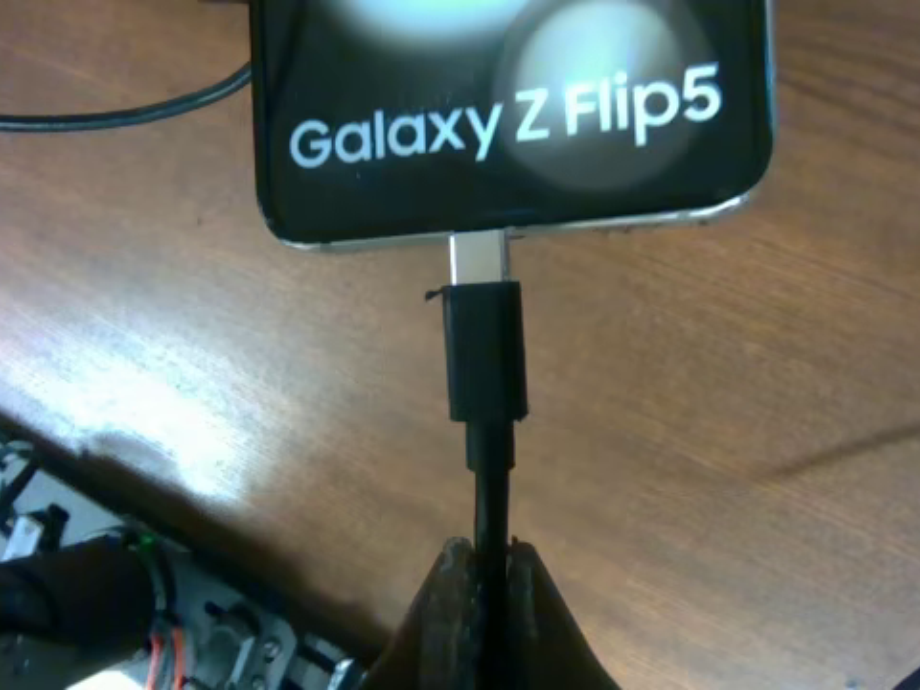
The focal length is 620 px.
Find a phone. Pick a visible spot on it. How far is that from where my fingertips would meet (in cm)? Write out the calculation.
Where the fingertips would meet: pixel (497, 572), depth ≈ 9.5 cm
Phone: pixel (535, 115), depth ≈ 8.0 cm
Forward = object depth - fingertip depth = 8.0 - 9.5 = -1.5 cm
Right of the fingertips ≈ 0.5 cm
Down from the fingertips ≈ -6.4 cm
Distance = √(forward² + right² + down²) = √((-1.5)² + 0.5² + (-6.4)²) = 6.6 cm
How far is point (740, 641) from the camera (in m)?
0.277
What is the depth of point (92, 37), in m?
0.398
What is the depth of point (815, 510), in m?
0.274
